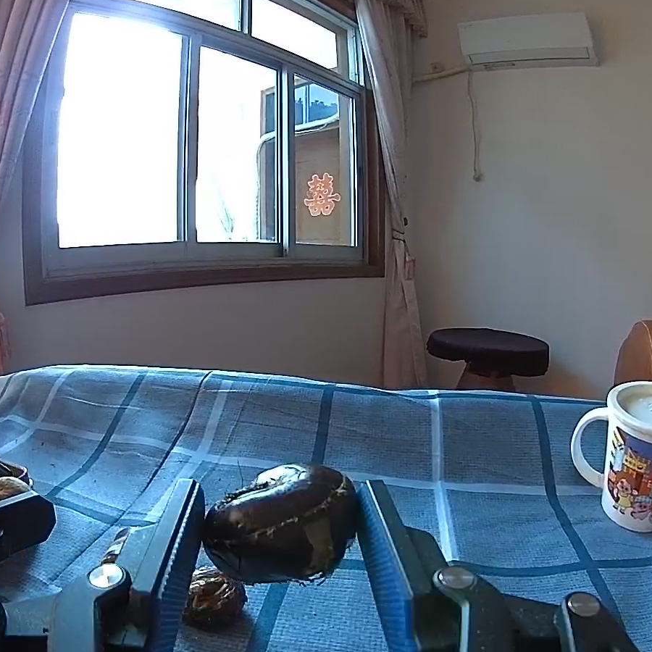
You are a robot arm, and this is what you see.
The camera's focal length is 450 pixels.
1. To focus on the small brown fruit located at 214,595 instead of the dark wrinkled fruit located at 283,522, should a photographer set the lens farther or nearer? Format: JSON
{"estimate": "farther"}
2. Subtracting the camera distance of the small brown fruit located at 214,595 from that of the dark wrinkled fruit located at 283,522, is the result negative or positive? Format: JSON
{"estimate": "negative"}
